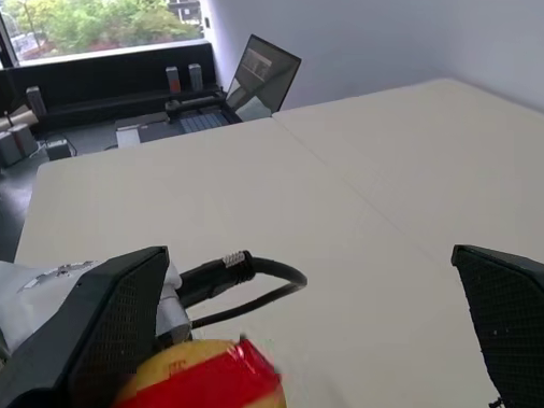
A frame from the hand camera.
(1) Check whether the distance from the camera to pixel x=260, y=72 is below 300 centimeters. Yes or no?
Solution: Yes
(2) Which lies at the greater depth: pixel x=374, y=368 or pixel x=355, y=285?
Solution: Pixel x=355, y=285
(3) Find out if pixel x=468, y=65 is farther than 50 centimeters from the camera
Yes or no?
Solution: Yes
